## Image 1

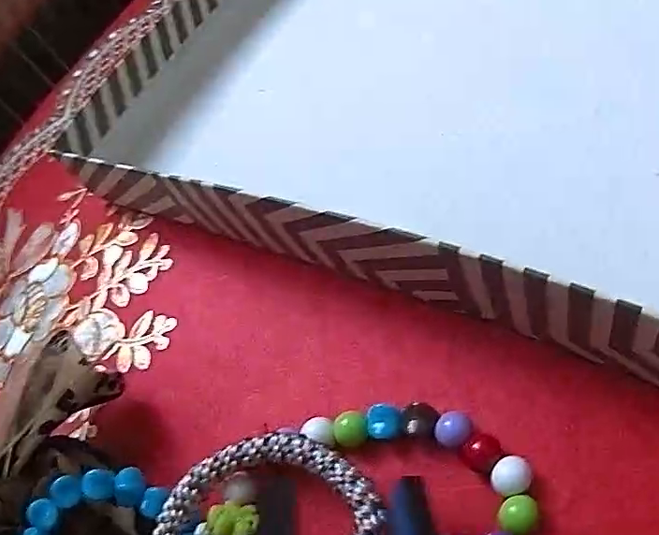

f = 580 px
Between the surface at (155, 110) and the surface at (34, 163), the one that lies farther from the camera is the surface at (34, 163).
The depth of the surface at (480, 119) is 19.2 cm.
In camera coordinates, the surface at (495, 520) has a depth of 12.2 cm.
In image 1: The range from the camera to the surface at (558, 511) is 11.9 cm.
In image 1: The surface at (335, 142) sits 21.2 cm from the camera.
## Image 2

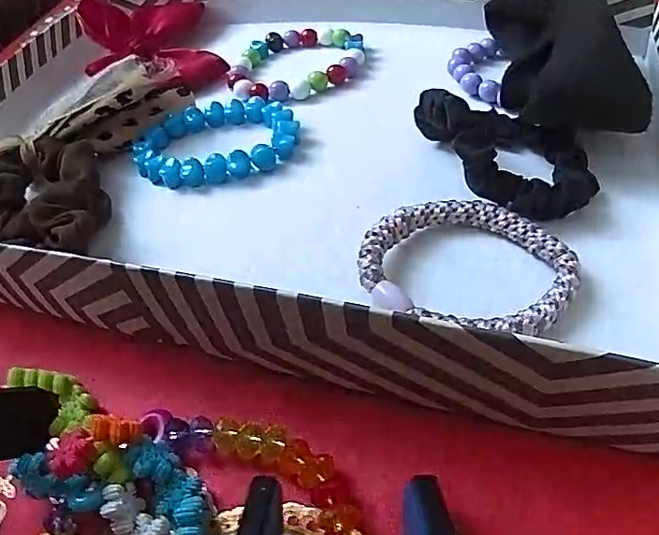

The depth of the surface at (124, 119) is 23.5 cm.
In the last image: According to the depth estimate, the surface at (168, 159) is 21.6 cm from the camera.
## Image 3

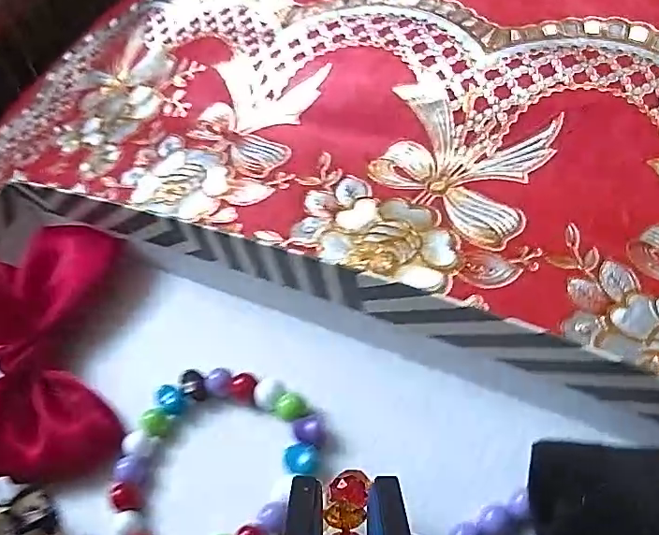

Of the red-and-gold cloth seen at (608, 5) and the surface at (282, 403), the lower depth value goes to the surface at (282, 403).
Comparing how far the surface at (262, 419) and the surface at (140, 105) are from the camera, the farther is the surface at (140, 105).
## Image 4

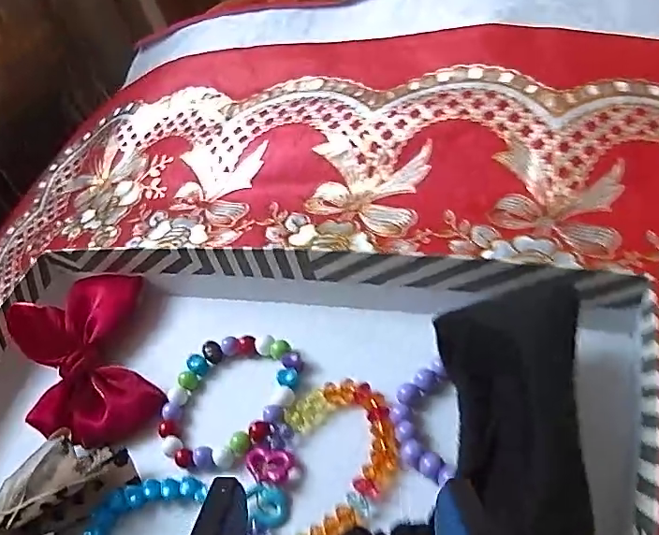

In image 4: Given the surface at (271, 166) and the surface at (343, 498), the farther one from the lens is the surface at (271, 166).
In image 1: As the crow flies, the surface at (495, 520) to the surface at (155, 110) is 22.2 cm.
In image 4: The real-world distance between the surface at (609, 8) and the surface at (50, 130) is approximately 59.6 cm.
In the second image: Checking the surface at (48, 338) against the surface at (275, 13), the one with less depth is the surface at (48, 338).
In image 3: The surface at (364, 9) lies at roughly 26.8 cm from the camera.
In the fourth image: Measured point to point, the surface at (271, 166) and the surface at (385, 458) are 21.4 cm apart.
